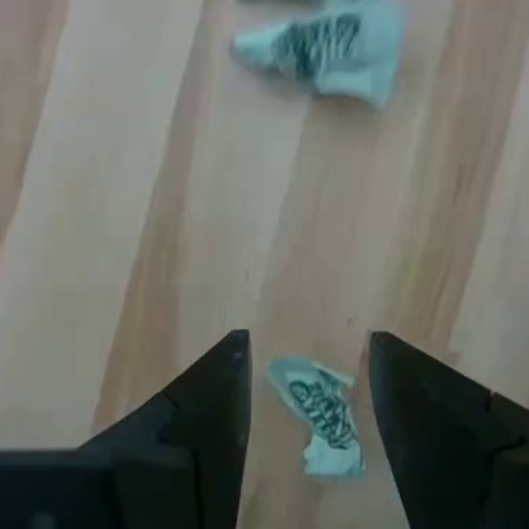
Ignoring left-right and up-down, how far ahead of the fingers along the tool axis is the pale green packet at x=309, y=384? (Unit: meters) 0.06 m
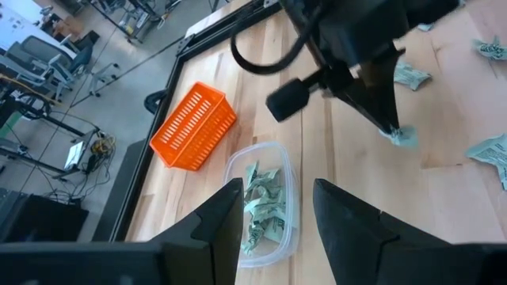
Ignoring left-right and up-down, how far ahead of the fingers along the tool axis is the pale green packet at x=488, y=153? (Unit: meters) 0.12 m
